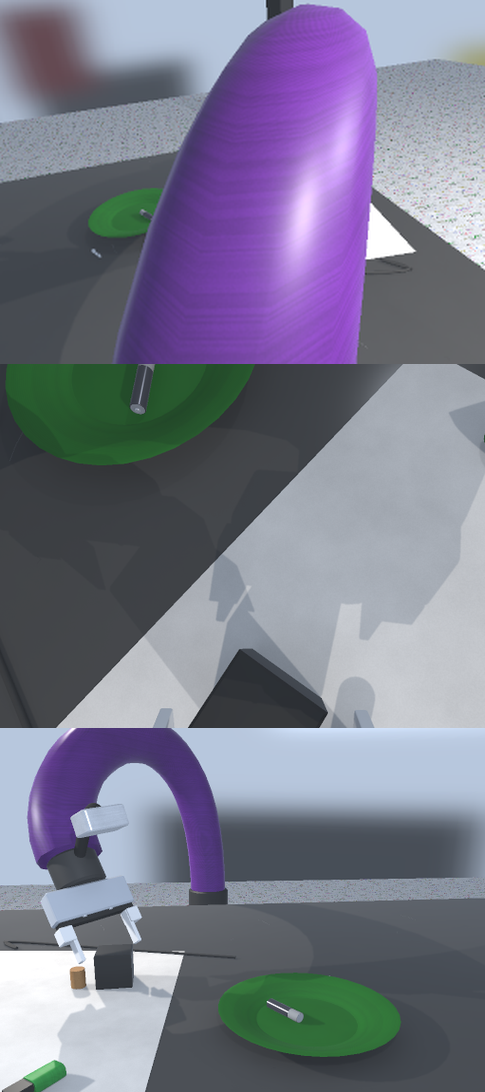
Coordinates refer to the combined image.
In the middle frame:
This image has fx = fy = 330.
Looking at this photo, would you say the plate at <97, 394> is nearer to the camera than the block at <255, 714>? No
does the camera sit more than 0.3 m from the surface at <323, 595> No
I'm checking: the battery at <143, 382> further than 0.5 m from the camera? No
